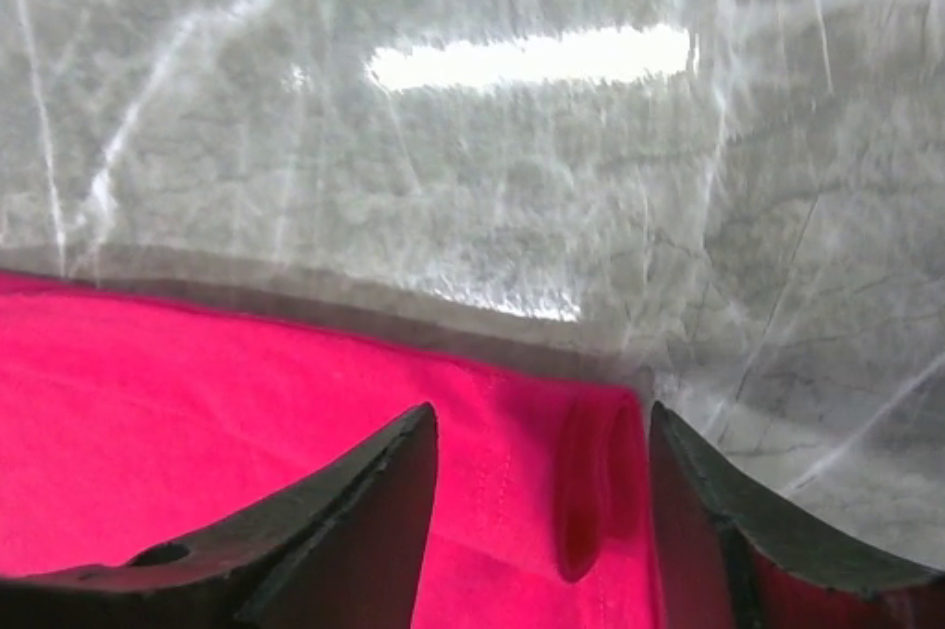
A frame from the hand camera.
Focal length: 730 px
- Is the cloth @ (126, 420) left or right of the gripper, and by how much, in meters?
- left 0.160 meters
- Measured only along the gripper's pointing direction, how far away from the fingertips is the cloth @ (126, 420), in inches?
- 2.6 inches
